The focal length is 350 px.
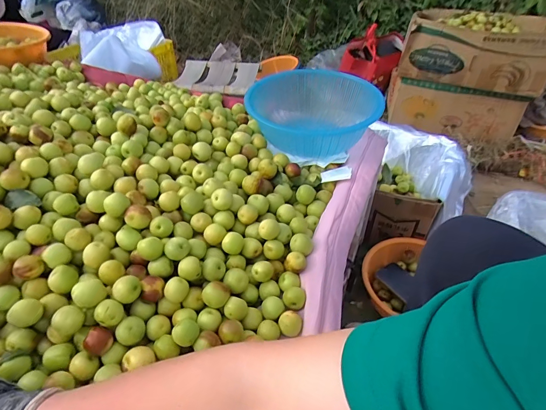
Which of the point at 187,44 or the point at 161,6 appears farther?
the point at 187,44

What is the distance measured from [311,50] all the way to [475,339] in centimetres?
233.8

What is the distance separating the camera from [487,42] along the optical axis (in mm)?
1272

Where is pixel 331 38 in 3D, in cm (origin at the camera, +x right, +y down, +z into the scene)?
(37.7, -107.2, 225.0)

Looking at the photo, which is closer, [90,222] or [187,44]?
[90,222]

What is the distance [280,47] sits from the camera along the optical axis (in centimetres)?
232.7

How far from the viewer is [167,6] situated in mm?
2263

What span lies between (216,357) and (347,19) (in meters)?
2.36

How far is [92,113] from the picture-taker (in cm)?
70.8

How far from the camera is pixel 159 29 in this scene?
5.751 ft

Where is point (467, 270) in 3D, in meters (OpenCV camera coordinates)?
(0.230, 0.078, 0.414)

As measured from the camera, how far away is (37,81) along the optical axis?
882 mm

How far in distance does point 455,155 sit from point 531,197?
0.781ft

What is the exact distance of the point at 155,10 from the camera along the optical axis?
7.669ft

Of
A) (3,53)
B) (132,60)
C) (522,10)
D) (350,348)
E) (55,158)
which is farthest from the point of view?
(522,10)

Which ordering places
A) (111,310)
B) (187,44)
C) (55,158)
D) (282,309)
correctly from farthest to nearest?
(187,44), (55,158), (282,309), (111,310)

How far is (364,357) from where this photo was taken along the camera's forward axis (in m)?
0.22

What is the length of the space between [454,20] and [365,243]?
1.09 meters

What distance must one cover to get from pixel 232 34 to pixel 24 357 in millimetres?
2474

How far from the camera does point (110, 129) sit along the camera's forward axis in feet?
2.16

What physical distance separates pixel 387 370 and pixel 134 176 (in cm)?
51.5

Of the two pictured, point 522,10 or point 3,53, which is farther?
point 522,10

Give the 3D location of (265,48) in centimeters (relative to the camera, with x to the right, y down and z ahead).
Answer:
(-5.3, -105.8, 236.7)
